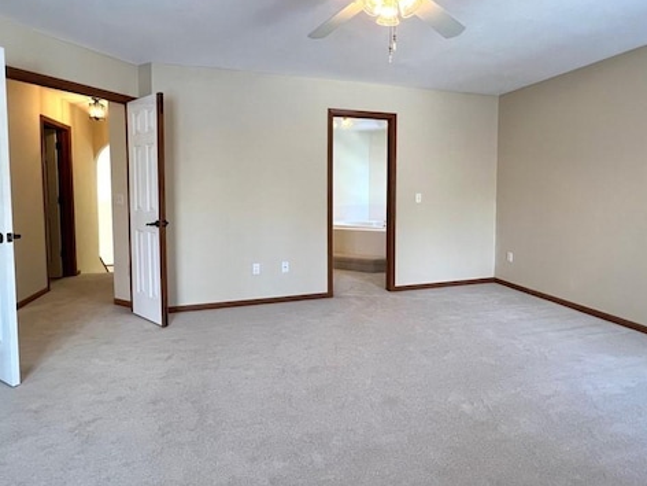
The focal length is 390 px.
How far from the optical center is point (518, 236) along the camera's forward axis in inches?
183

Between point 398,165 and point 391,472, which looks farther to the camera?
point 398,165

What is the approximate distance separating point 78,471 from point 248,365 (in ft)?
3.71

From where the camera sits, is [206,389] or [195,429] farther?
[206,389]

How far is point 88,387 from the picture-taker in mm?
2537

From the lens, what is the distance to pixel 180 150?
3823mm

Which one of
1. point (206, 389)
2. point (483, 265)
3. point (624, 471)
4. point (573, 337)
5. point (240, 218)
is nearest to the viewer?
point (624, 471)

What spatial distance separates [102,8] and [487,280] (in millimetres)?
4882

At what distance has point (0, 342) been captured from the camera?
2.59m

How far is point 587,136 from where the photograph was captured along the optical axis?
3.64 meters

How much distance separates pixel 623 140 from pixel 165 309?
4358 millimetres

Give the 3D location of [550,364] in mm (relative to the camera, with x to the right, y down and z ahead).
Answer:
(1607, 845, 2746)

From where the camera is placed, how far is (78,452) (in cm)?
196

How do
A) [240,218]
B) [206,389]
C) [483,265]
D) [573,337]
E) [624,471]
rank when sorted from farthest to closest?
[483,265] > [240,218] > [573,337] > [206,389] > [624,471]

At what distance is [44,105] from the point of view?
4723mm

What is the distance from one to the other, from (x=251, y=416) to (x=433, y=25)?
2.36 metres

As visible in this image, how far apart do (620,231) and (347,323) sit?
2.62 meters

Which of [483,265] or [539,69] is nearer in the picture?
[539,69]

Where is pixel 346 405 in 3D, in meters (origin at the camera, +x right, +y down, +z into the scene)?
(0.14, 0.92, 2.30)

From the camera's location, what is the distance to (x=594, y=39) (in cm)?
288

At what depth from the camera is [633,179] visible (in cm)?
325

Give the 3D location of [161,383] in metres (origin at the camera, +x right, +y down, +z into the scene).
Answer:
(-1.02, 0.87, 2.58)

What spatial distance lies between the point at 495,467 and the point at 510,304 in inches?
105
